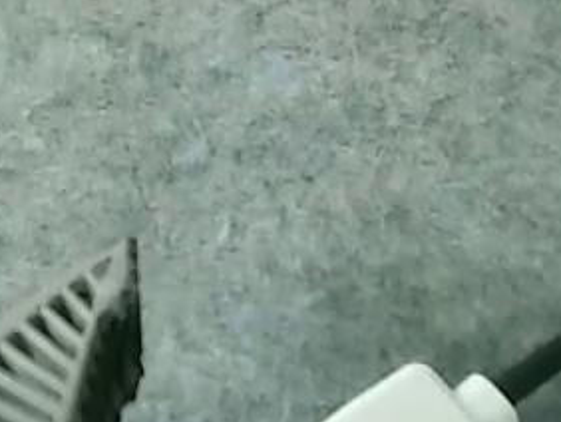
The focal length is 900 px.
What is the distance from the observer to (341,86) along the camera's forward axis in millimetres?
209

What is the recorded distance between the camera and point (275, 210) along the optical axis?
0.201 meters

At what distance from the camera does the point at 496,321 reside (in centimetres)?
18.5

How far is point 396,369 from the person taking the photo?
184mm

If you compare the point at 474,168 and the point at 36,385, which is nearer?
the point at 36,385

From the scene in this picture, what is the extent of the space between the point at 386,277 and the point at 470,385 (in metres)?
0.033

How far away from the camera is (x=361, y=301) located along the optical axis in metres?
0.190

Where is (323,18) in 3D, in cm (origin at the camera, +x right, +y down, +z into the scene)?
(1.1, -4.7, 21.7)

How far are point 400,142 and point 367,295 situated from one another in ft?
0.118

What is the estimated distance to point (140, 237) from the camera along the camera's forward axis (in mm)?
202

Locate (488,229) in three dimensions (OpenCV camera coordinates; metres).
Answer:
(0.043, 0.004, 0.192)

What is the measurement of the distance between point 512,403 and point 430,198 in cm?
4.5

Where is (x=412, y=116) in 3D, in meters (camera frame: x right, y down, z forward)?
(0.030, -0.021, 0.204)

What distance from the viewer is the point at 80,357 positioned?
10.2 cm

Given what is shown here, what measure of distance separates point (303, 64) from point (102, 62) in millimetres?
51

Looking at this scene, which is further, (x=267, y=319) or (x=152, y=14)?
(x=152, y=14)

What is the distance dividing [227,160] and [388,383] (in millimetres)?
67

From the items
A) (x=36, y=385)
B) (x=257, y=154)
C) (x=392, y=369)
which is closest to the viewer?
(x=36, y=385)

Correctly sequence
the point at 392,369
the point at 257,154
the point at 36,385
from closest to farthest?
1. the point at 36,385
2. the point at 392,369
3. the point at 257,154

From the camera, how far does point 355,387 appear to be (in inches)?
7.25

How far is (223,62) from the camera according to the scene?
0.217 metres

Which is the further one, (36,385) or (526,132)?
(526,132)

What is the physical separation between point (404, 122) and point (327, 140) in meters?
0.018
